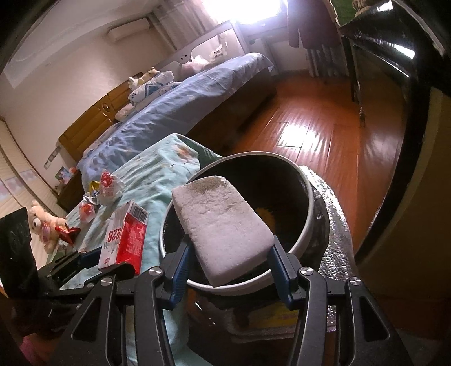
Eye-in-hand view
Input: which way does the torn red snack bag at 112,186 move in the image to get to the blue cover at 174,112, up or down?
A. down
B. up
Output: B
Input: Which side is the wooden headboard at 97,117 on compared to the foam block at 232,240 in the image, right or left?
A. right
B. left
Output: B
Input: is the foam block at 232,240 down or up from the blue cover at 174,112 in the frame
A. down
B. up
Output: A
